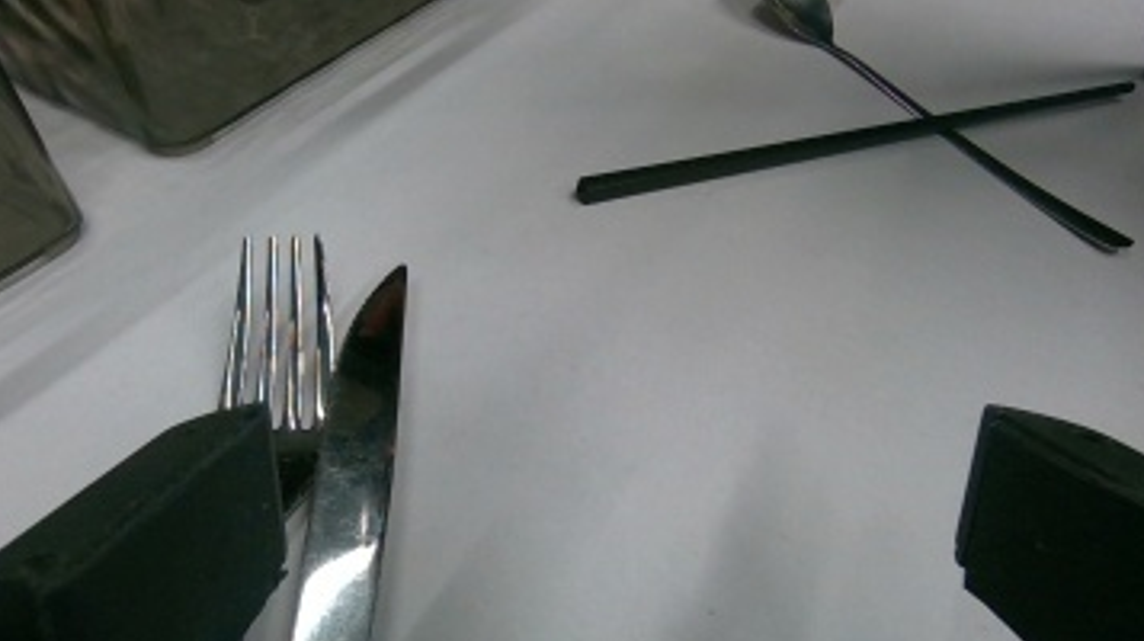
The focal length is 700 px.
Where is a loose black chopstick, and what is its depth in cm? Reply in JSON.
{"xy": [837, 142], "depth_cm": 22.9}
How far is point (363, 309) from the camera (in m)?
0.161
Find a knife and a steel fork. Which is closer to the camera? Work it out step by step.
Knife: at (347, 479), depth ≈ 13.5 cm
Steel fork: at (277, 334), depth ≈ 16.0 cm
Depths: 13.5 < 16.0
Closer to the camera: knife
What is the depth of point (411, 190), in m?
0.197
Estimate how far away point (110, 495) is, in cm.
6.6
